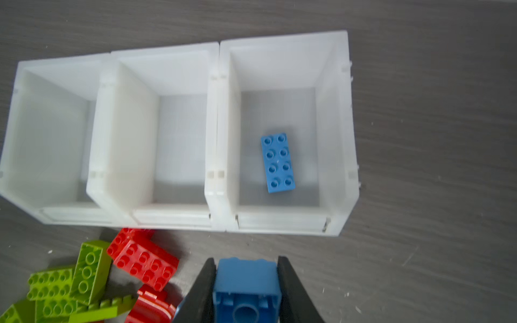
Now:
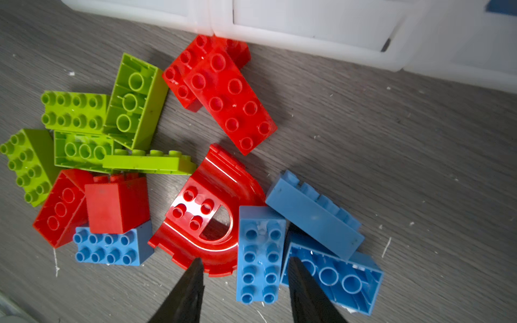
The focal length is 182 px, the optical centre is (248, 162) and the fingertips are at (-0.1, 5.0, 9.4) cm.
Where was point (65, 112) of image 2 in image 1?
[44, 286]
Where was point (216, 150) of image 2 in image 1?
[142, 292]
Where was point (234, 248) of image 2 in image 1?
out of view
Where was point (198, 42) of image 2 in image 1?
[124, 230]
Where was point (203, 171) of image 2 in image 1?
[136, 308]
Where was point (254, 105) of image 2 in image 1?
[156, 265]
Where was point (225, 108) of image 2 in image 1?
[140, 270]
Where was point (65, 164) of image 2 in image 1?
[43, 321]
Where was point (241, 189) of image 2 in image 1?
[164, 313]
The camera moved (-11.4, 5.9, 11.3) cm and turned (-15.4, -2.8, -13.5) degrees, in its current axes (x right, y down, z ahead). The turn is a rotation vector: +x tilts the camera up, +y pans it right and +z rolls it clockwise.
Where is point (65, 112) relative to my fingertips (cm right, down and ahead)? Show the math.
In image 1: (44, 286)
Lens distortion: small, but non-square pixels can throw off triangulation
Depth by eye: about 15.7 cm
Right of the camera: about -15.8 cm
Down from the camera: about -4.1 cm
Offset = (right, down, depth) - fingertips = (-15.8, -4.1, 15.7) - (-0.1, 5.0, 9.4) = (-15.7, -9.1, 6.3) cm
Is that point where the fingertips would close? no
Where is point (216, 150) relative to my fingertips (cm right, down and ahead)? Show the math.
In image 1: (142, 292)
Lens distortion: small
Corrected for the turn = (142, 292) rotated by (15.4, 2.8, 13.5) degrees = (147, 205)
Shift in x = 147 - 216 = -69 px
Pixels from centre = 147 - 248 = -101 px
Depth = (focal length * move right - pixels from centre * move ahead) / shift = (182 * (-11.4) - (-101) * 11.3) / (-69) = (-2074.8 - (-1141.3)) / (-69) = -933.5 / (-69) = 13.5 cm
Right of the camera = (x - centre x) * depth / focal length = (216 - 248) * 13.5 / 182 = -2.4 cm
Down from the camera = (y - centre y) * depth / focal length = (150 - 162) * 13.5 / 182 = -0.9 cm
Offset = (right, down, depth) - fingertips = (-2.4, -0.9, 13.5) - (-0.1, 5.0, 9.4) = (-2.3, -5.9, 4.1) cm
Is that point where the fingertips would close? no
